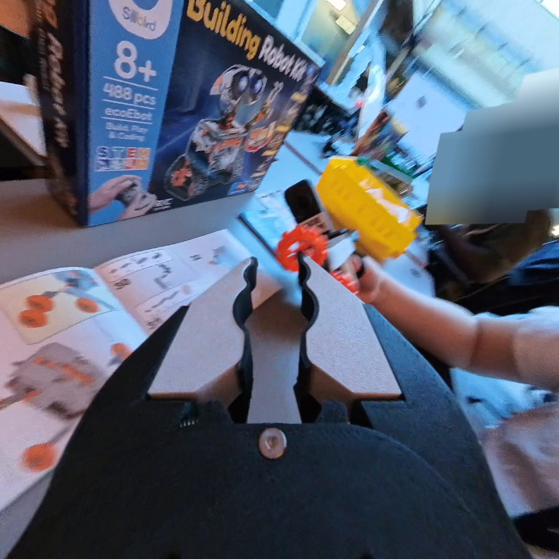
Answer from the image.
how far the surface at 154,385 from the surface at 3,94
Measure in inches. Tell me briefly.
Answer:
~18.1 inches
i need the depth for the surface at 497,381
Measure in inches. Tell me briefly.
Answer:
85.2 inches from the camera.
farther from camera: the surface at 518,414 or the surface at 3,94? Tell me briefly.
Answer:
the surface at 518,414
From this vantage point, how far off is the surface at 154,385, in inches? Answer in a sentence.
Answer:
The depth is 2.6 inches.
